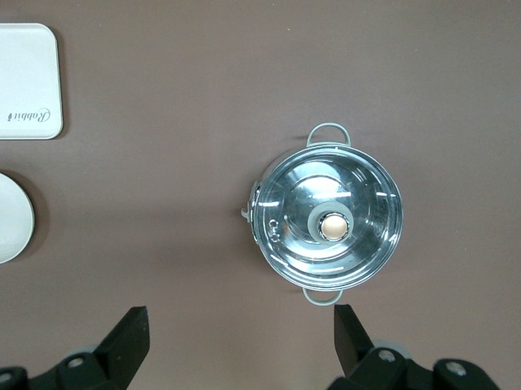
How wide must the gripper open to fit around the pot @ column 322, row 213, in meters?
About 0.243 meters.
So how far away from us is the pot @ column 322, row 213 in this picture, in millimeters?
It's about 470 millimeters away.
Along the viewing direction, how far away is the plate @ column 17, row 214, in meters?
I'd say 0.647 meters.
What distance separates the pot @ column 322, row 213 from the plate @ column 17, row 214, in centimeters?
About 62.4 centimeters apart.
